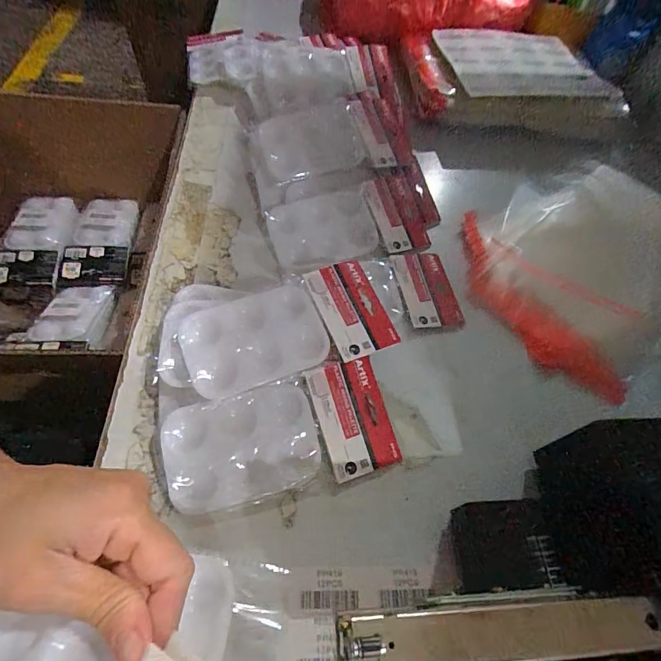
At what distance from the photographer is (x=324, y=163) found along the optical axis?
1.577 ft

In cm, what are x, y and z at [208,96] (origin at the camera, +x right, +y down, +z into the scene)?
(-19.8, -37.9, 64.5)

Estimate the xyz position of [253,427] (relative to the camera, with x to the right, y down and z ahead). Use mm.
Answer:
(-65, 83, 338)

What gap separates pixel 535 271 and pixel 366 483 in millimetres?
323

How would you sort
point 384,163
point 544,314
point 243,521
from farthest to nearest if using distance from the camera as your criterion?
point 384,163, point 544,314, point 243,521

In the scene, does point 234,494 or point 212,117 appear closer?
point 234,494

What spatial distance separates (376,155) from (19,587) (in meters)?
0.497

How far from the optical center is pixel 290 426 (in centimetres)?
34.2

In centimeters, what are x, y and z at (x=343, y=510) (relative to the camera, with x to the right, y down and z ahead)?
(1.1, 15.1, 33.5)

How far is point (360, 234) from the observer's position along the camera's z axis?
466 mm

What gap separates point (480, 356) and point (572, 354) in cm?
9.9

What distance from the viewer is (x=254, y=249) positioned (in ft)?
1.532

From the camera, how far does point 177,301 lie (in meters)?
0.380

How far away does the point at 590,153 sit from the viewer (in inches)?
23.17

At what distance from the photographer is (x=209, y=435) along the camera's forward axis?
1.088 feet

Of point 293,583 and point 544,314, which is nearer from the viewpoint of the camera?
point 293,583

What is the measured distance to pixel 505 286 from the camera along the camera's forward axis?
18.32 inches

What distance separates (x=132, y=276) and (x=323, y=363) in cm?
45.3

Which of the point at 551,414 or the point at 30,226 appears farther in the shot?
the point at 30,226

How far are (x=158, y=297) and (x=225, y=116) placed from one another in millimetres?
354

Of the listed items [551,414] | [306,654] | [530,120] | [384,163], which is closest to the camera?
[306,654]

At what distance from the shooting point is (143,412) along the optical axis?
0.361 meters

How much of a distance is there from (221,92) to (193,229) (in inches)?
11.92
